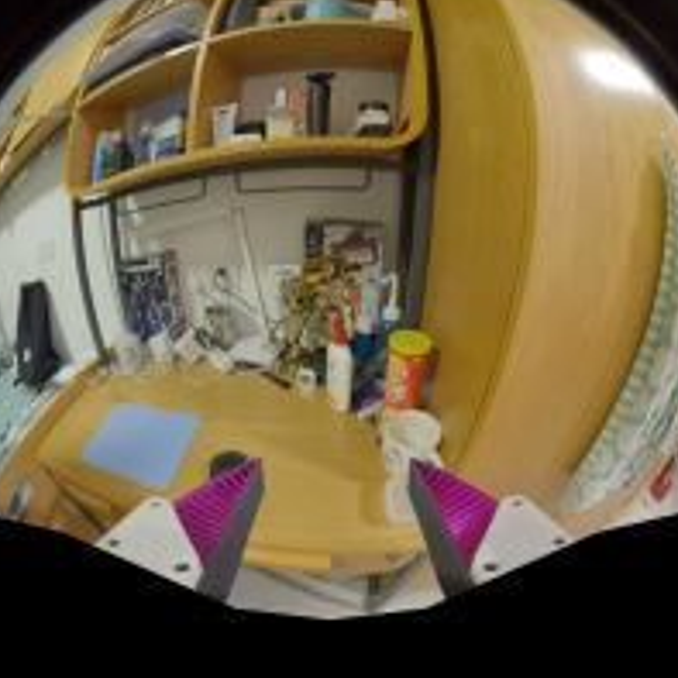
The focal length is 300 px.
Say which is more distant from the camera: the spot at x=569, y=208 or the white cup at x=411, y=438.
the white cup at x=411, y=438
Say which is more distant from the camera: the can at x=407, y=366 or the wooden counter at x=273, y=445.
the wooden counter
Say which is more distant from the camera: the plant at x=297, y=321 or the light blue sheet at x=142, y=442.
the plant
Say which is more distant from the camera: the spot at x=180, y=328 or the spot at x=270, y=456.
the spot at x=180, y=328
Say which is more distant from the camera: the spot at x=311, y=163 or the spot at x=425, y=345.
the spot at x=311, y=163
